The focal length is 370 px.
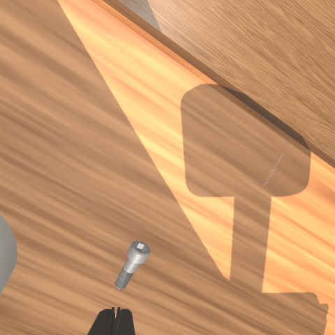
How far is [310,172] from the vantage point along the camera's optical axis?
0.154 meters

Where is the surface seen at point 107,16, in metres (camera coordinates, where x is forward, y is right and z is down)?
(0.127, -0.021, -0.052)

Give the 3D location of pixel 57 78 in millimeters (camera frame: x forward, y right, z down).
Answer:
(137, -40, -33)

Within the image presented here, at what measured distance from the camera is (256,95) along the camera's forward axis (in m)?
0.904

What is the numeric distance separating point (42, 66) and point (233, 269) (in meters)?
0.125

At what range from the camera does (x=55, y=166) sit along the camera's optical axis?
0.504 ft

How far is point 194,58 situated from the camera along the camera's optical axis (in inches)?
6.13

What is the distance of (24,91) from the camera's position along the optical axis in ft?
0.457

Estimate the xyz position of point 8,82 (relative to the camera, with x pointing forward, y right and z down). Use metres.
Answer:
(0.138, -0.058, -0.031)

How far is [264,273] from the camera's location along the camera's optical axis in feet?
0.592

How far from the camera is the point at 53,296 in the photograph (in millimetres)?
187

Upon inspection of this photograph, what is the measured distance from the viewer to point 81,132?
147mm

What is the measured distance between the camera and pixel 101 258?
17.6 cm

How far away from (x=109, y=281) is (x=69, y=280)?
0.76 inches
